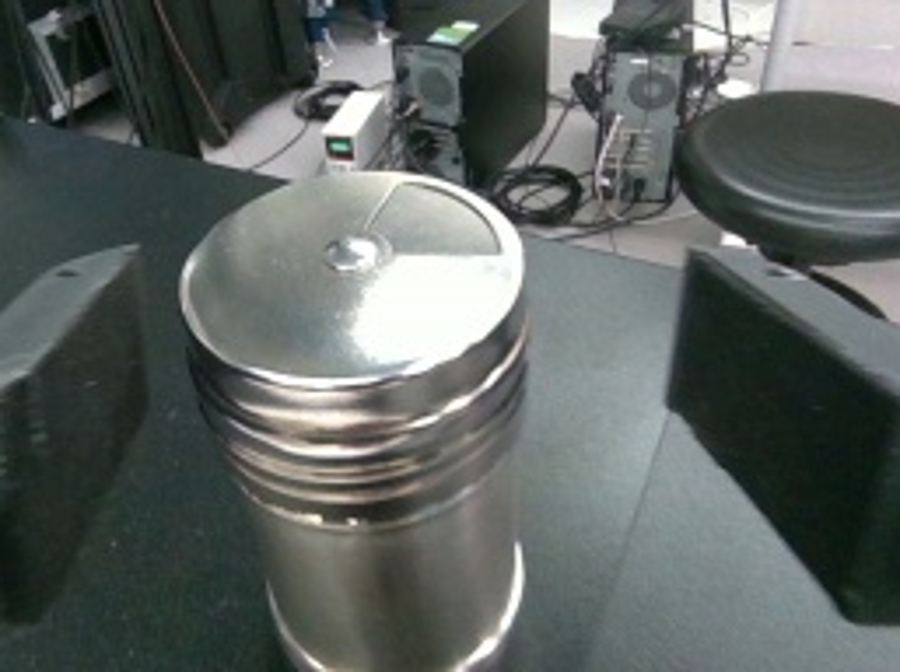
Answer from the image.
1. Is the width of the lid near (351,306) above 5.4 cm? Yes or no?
No
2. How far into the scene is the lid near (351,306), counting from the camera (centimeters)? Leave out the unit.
8
